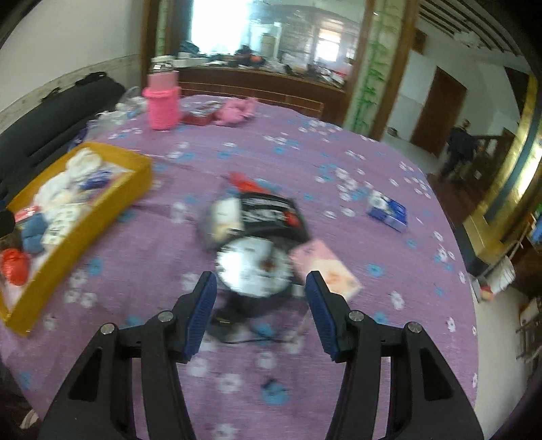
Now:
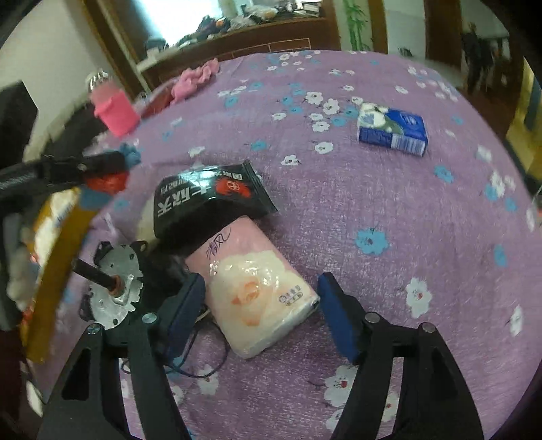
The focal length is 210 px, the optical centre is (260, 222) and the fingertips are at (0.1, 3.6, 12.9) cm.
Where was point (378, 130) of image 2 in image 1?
[382, 211]
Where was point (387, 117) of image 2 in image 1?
[388, 204]
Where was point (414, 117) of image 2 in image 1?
[401, 207]
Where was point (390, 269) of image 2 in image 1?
[384, 284]
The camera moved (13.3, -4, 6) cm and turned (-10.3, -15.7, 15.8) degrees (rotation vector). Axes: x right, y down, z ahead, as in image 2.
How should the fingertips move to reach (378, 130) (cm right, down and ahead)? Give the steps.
Same point in image 1: (382, 211)
Lens distortion: too large to triangulate
Depth ≈ 15.5 cm
Right of the camera ≈ 10.8 cm
Down from the camera ≈ -8.4 cm
Offset = (right, down, depth) - fingertips = (10.8, -8.4, 15.5) - (0.1, 3.6, 12.9) = (10.7, -12.0, 2.6) cm
Is that point where the fingertips would close? no
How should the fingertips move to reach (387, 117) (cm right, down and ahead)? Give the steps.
Same point in image 1: (388, 204)
Lens distortion: too large to triangulate
Depth ≈ 15.6 cm
Right of the camera ≈ 12.3 cm
Down from the camera ≈ -10.1 cm
Offset = (right, down, depth) - fingertips = (12.3, -10.1, 15.6) - (0.1, 3.6, 12.9) = (12.2, -13.7, 2.7) cm
Is that point where the fingertips would close? no
